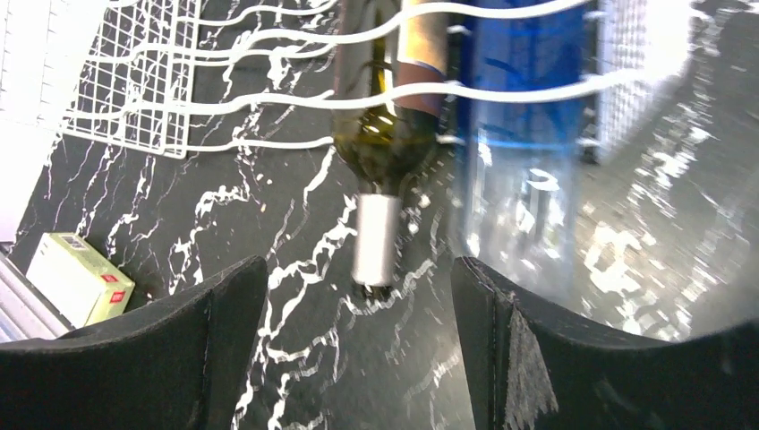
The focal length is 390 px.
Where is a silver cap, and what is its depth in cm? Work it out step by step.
Pixel: (372, 259)
Opposite edges: (373, 286), (380, 194)
Span in the image = √((380 - 373)² + (286 - 194)²) = 92 px
True span ≈ 6.0 cm
Depth = focal length × true span / span in the image = 390 × 6.0 / 92 = 25.4 cm
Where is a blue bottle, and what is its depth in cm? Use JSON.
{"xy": [515, 190], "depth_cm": 21.4}
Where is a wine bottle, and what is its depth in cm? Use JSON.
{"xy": [383, 134], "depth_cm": 24.4}
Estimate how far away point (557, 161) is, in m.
0.210
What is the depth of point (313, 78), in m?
0.338
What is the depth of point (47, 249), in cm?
39.5
